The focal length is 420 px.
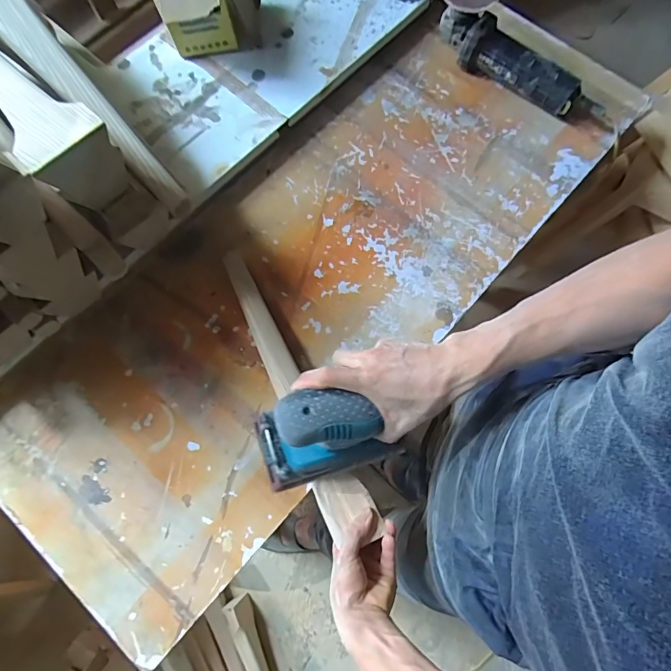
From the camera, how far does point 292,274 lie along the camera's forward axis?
2.243ft

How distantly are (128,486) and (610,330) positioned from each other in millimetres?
605

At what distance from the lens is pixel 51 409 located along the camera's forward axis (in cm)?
60.0

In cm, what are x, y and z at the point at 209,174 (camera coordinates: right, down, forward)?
(-20.4, -25.6, 68.5)

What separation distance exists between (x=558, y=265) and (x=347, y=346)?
0.827 meters

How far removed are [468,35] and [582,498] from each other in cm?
79.7

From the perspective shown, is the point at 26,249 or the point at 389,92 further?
the point at 389,92

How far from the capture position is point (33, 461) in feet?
1.892

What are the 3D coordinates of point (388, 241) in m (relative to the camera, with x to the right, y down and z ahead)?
(0.086, -0.152, 0.709)

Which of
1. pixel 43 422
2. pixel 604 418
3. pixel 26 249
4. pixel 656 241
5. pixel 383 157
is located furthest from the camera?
pixel 383 157

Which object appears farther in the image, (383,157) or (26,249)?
(383,157)

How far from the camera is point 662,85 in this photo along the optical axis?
3.609 ft

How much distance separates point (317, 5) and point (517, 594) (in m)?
0.963

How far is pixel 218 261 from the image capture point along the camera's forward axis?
2.247ft

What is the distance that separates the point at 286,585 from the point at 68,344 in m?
0.959

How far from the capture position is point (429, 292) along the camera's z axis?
68.2 cm

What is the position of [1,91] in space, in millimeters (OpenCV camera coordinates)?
(-402, -290, 506)

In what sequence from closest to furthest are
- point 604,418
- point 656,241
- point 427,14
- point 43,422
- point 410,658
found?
1. point 604,418
2. point 656,241
3. point 410,658
4. point 43,422
5. point 427,14

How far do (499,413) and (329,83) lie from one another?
0.618 meters

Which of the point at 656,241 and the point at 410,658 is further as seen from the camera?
the point at 410,658

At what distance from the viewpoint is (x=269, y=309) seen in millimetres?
655

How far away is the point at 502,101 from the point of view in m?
0.801

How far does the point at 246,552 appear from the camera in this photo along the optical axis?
54.9 cm
